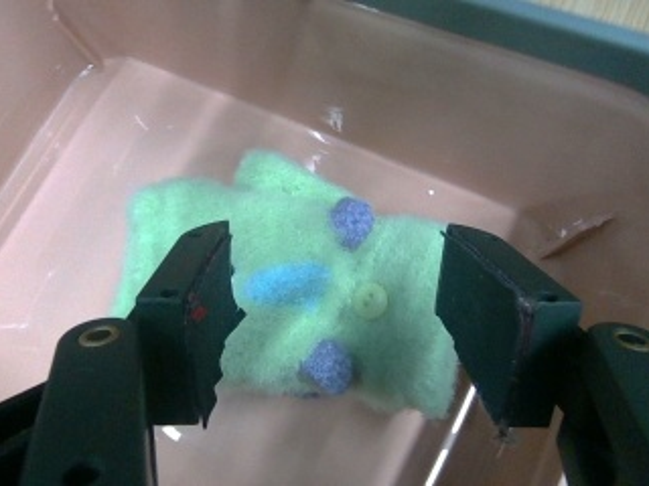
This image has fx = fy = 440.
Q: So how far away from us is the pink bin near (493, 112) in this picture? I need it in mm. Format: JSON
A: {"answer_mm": 133}
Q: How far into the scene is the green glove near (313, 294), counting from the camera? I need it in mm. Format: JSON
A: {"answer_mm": 133}
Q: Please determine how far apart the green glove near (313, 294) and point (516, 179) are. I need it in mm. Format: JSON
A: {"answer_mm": 82}
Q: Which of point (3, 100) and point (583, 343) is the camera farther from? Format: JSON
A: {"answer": "point (3, 100)"}
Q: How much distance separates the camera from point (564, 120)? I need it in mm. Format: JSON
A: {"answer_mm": 121}
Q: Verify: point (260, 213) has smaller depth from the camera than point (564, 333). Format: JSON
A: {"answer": false}
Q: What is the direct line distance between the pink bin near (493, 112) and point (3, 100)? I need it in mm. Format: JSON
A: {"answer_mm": 209}
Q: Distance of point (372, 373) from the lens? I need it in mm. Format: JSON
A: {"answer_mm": 136}
